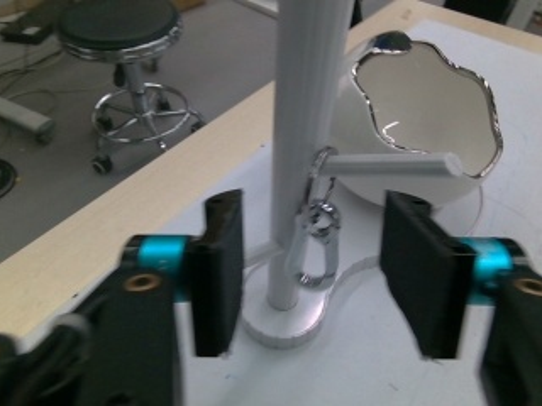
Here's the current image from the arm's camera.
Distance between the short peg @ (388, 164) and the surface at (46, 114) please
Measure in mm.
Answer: around 1604 mm
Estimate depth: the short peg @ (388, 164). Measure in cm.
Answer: around 9.5 cm
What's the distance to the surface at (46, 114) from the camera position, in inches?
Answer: around 55.0 in
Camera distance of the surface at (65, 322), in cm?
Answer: around 6.3 cm
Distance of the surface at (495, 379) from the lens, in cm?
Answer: around 6.7 cm
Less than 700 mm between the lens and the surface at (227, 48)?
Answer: nope
